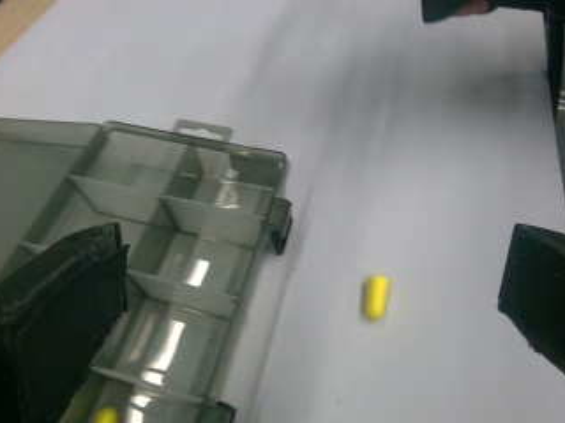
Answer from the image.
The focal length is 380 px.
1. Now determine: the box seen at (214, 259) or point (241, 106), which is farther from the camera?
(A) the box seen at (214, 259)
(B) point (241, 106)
B
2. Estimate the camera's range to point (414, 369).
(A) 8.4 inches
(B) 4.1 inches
A
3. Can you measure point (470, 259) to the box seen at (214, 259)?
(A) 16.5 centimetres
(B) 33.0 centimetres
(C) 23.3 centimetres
A
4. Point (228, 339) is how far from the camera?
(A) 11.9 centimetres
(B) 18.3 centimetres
B
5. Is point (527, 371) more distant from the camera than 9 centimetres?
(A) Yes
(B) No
A
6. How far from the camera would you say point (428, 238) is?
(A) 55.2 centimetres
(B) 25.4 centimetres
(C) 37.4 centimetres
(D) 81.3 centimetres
B
